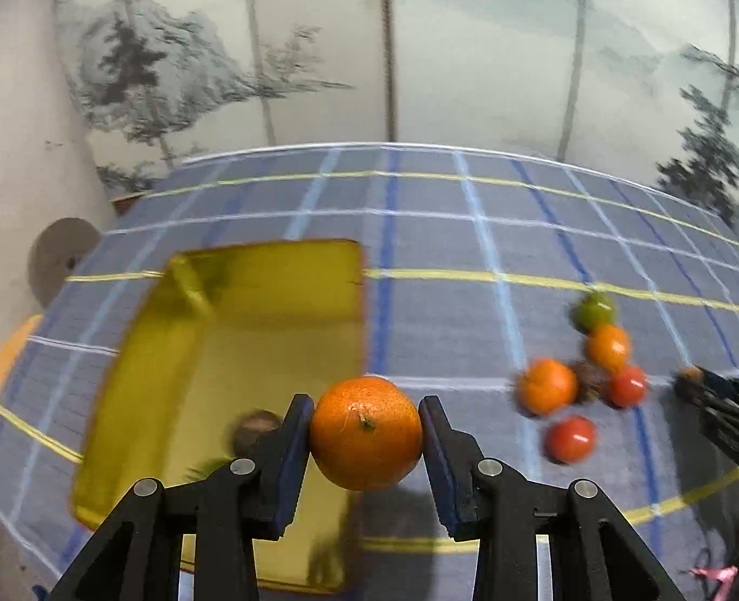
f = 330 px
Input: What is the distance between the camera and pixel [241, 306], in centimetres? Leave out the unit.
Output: 27.6
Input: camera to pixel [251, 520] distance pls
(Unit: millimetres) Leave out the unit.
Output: 59
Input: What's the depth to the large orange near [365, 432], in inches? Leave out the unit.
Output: 3.8
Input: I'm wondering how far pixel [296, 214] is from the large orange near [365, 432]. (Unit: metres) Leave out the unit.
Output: 0.331
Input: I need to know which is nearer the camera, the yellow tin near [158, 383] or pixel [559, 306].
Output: yellow tin near [158, 383]
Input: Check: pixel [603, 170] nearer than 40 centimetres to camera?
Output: no
